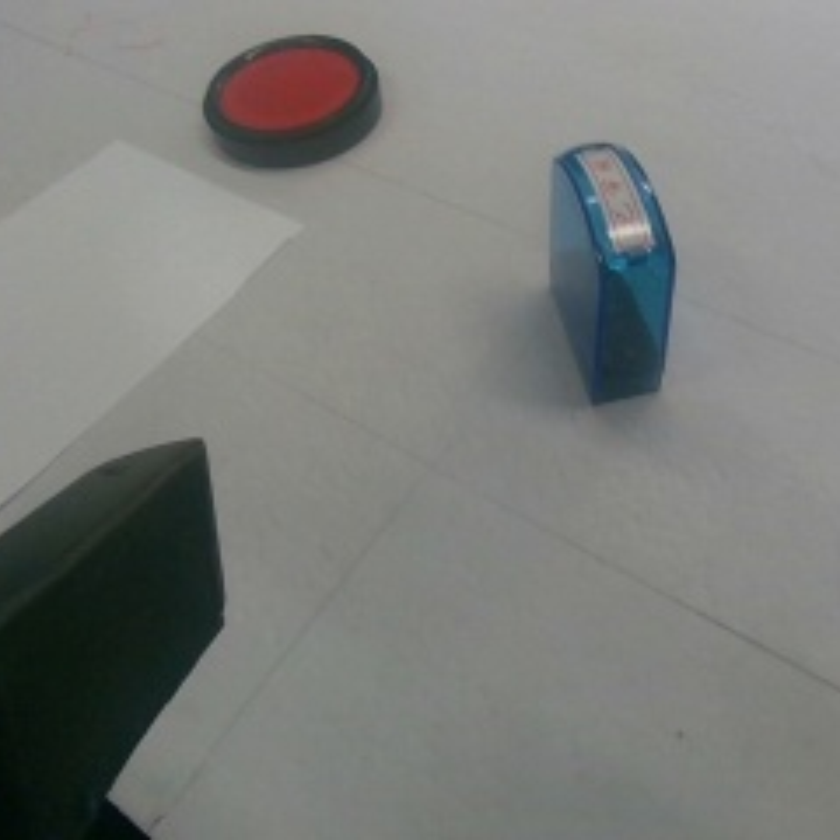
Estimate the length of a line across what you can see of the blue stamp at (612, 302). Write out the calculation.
True size: about 6.9 cm
Endpoints: (612, 145), (612, 400)
Apparent size = 400 - 145 = 255 px
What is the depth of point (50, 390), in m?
0.238
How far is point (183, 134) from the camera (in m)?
0.306
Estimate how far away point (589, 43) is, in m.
0.327
